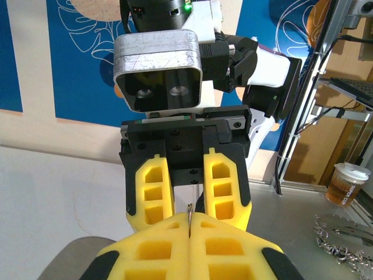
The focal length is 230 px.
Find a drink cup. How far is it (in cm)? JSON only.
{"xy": [348, 182], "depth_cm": 72.7}
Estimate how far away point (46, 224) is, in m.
0.525
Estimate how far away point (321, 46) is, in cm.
63.4
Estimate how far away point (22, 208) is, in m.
0.557
